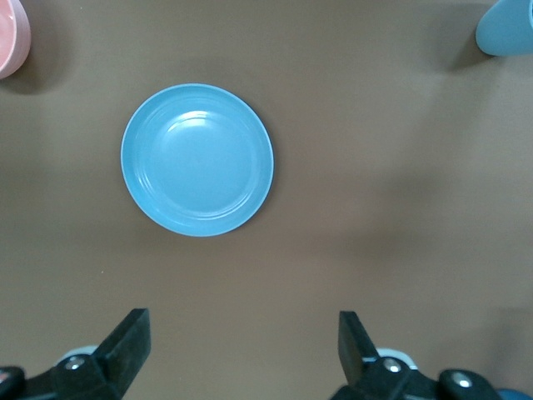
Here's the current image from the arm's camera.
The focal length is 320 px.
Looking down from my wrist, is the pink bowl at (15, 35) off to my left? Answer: yes
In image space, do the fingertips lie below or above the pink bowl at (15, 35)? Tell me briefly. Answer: In the 2D image, the fingertips are below the pink bowl at (15, 35).
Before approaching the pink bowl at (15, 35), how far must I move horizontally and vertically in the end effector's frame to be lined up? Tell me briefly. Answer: Go 27.1 cm to the left and 22.2 cm up.
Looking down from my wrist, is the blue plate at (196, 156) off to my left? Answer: yes
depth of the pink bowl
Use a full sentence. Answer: The distance between the lens and the pink bowl is 36.0 cm.
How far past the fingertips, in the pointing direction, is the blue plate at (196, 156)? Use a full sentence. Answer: The forward offset of the blue plate at (196, 156) from the gripper's fingertips along the tool axis is 28.5 cm.
